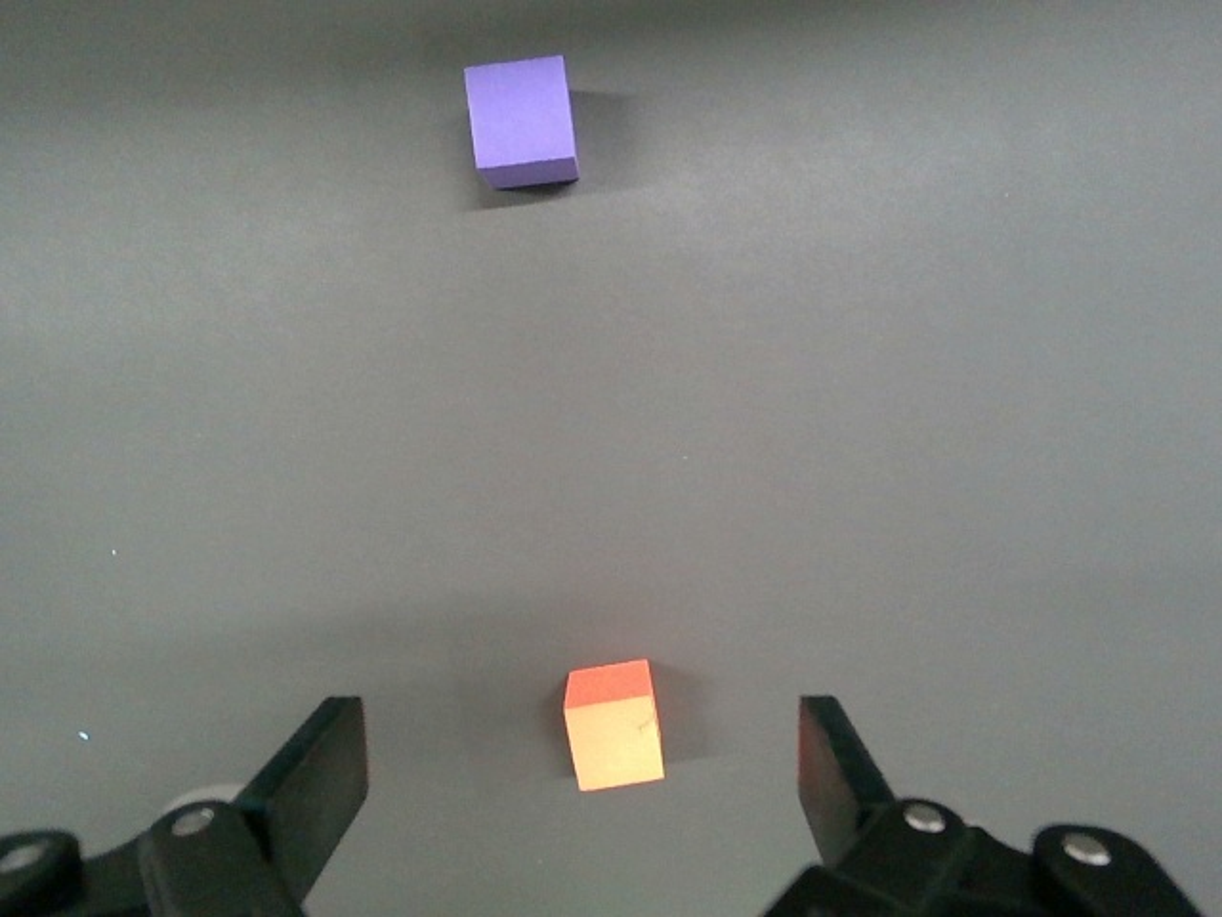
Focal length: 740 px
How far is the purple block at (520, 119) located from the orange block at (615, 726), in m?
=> roughly 0.400 meters
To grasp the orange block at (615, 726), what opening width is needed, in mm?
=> roughly 64 millimeters
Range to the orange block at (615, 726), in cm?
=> 50.6 centimeters, roughly.
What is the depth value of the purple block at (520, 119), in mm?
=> Around 452 millimeters.
